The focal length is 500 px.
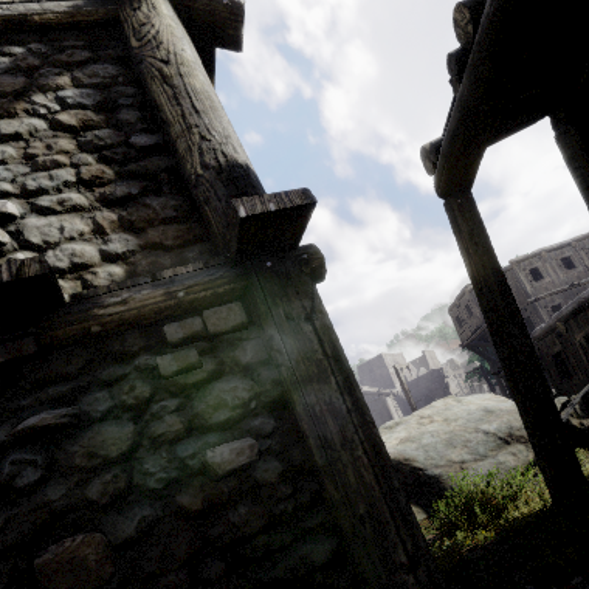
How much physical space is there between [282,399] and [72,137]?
2.57 meters

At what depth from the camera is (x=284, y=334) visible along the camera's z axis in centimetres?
327

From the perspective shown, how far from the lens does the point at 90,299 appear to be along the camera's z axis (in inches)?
129

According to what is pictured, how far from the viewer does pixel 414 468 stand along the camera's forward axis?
10.3 metres

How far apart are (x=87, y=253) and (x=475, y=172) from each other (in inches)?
191

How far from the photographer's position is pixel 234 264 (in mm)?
3450

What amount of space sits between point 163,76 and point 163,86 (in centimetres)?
9

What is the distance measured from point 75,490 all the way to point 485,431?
1021cm

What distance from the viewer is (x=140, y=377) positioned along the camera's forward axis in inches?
124

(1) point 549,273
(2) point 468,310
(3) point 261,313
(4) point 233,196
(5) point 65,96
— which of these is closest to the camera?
(3) point 261,313

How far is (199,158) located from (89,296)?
1298mm

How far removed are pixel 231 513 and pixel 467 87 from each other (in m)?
4.67

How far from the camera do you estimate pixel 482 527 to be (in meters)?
6.35

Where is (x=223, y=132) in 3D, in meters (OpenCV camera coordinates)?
(-0.53, -1.24, 3.94)

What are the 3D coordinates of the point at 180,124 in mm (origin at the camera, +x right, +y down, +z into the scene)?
(-859, -1298, 3950)

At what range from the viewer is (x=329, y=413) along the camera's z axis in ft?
10.1

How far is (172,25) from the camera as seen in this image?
4.45 meters

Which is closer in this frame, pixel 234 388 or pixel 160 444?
pixel 160 444

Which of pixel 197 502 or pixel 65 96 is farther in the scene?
pixel 65 96

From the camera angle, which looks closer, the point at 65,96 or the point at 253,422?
the point at 253,422

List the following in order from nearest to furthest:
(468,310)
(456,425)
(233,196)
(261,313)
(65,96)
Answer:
(261,313)
(233,196)
(65,96)
(456,425)
(468,310)

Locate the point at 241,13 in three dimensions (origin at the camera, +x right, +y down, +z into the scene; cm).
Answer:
(-47, -258, 472)

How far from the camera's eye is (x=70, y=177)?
12.4ft
